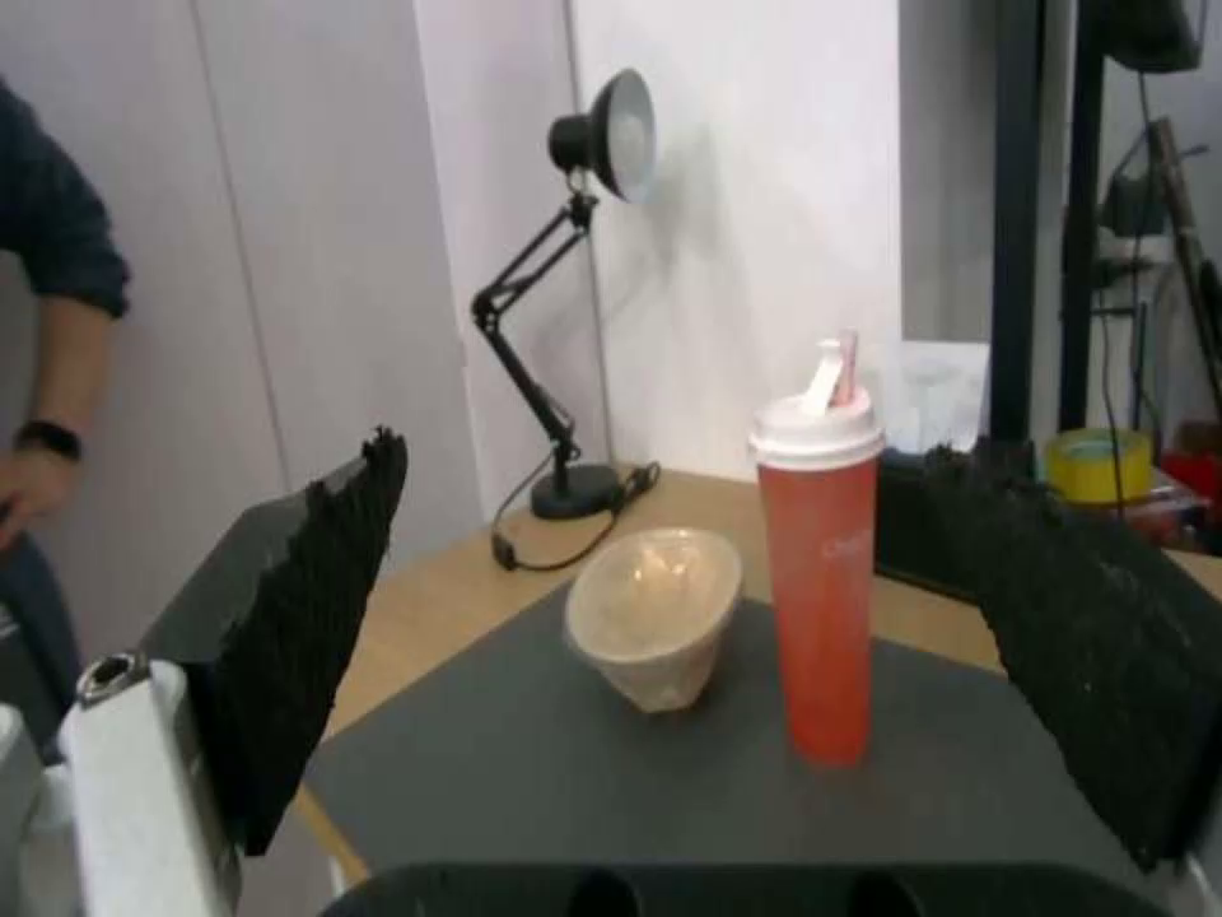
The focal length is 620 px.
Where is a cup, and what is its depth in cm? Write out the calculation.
Pixel: (822, 599)
Edges: (768, 561), (873, 546)
Apparent size = √((873 − 768)² + (561 − 546)²) = 106 px
Actual size ≈ 6.7 cm
Depth = focal length × actual size / apparent size = 620 × 6.7 / 106 = 39.2 cm
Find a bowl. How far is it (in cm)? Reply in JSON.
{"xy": [654, 619], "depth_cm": 59.1}
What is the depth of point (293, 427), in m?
1.14
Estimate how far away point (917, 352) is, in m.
0.67
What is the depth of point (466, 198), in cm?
129.4
